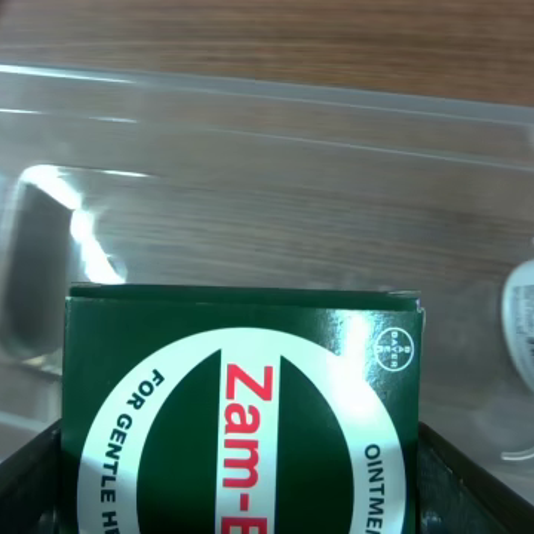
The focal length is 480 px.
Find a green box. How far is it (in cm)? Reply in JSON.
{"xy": [244, 387], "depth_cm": 7.8}
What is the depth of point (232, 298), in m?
0.08
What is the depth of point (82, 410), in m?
0.08
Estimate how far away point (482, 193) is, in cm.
22.7
